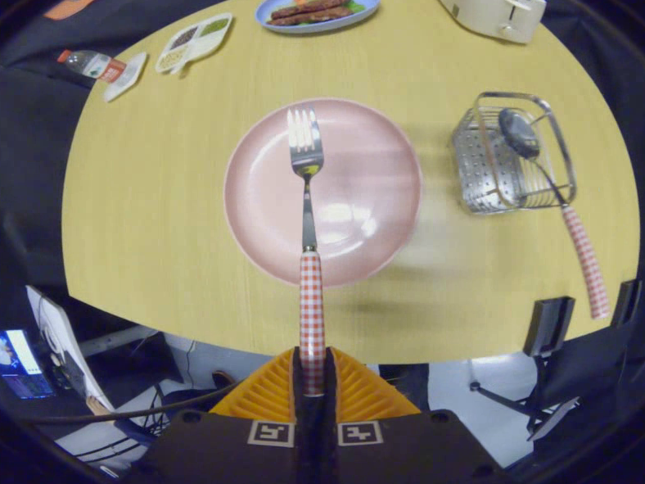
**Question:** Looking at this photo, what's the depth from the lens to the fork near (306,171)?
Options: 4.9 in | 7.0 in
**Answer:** 7.0 in

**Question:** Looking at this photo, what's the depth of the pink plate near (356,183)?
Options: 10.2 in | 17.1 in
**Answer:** 10.2 in

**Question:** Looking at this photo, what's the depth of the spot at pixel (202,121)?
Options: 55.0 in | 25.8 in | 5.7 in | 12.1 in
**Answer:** 12.1 in

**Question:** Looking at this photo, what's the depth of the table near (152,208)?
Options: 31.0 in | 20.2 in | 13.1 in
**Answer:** 13.1 in

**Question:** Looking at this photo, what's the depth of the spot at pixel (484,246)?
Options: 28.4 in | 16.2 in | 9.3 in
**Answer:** 9.3 in

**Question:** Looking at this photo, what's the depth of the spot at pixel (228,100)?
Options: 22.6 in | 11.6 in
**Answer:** 11.6 in

